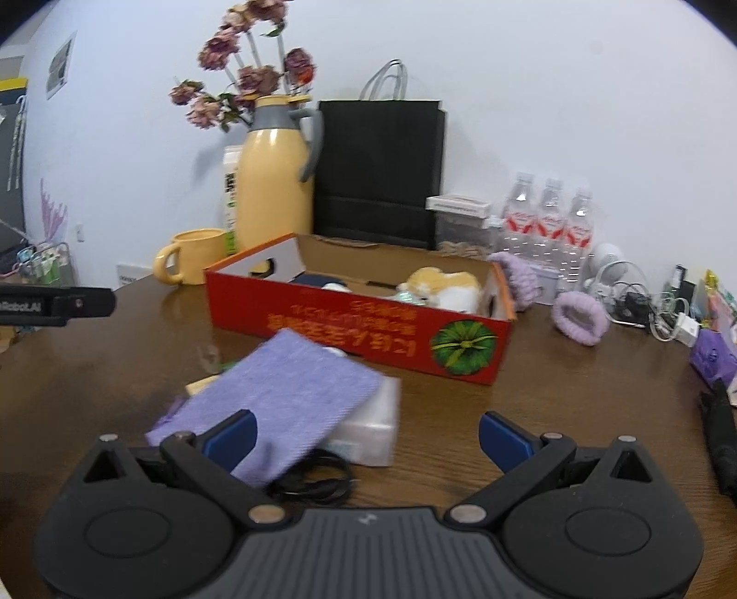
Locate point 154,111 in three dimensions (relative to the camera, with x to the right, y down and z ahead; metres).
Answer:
(-0.704, -0.723, 0.779)

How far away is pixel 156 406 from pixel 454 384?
0.892 ft

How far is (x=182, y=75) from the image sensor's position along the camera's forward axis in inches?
27.61

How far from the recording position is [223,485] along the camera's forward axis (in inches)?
2.47

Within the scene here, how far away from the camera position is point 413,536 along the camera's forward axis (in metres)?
0.050

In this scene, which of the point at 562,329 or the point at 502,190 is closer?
the point at 562,329

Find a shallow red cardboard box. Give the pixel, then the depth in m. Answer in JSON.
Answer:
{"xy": [350, 322], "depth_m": 0.324}

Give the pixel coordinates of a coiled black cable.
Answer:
[313,484]

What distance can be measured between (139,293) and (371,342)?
40.6cm

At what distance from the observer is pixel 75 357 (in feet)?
0.944

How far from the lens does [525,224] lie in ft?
1.908

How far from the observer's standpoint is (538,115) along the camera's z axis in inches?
20.47

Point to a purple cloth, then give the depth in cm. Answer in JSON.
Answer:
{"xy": [277, 396], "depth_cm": 21.4}

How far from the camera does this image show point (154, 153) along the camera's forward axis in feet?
2.766

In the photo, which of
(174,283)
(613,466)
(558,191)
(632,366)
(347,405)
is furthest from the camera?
(558,191)

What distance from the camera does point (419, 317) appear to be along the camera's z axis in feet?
0.993

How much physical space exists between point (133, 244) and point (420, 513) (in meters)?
1.373

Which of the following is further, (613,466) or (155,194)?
(155,194)

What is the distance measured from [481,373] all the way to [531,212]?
43.3cm

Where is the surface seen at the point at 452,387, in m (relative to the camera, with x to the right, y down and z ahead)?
(0.077, 0.051, 0.312)

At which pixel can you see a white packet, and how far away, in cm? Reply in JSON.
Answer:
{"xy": [373, 424], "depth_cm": 20.6}

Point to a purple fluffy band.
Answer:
(578, 317)
